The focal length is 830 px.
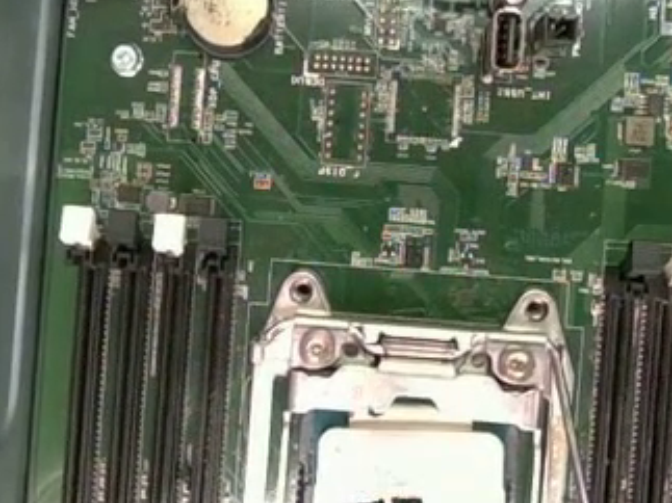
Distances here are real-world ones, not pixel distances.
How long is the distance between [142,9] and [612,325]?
5.32 inches

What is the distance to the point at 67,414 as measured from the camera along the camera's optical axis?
0.20 meters

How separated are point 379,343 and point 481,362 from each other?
24 millimetres

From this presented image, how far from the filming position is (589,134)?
0.20 meters

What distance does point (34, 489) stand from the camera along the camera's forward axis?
0.20 meters

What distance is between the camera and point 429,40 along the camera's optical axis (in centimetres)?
19.5

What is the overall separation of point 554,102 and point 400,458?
0.09m

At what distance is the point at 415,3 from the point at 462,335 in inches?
3.14

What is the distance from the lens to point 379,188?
19.7 cm

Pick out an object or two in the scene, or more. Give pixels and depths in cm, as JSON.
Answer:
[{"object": "metal bracket", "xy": [406, 360], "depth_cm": 19.3}, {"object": "green motherboard", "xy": [406, 138], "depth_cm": 19.6}, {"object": "cpu", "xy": [406, 466], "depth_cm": 19.2}]

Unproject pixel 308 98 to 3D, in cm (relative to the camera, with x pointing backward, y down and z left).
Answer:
(-19.6, -3.7, 0.6)

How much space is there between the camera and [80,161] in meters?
0.20

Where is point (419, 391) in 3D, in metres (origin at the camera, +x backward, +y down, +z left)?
(-0.192, 0.032, -0.019)

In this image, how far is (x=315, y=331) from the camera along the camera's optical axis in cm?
19.4

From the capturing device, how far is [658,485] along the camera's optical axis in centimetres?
19.6
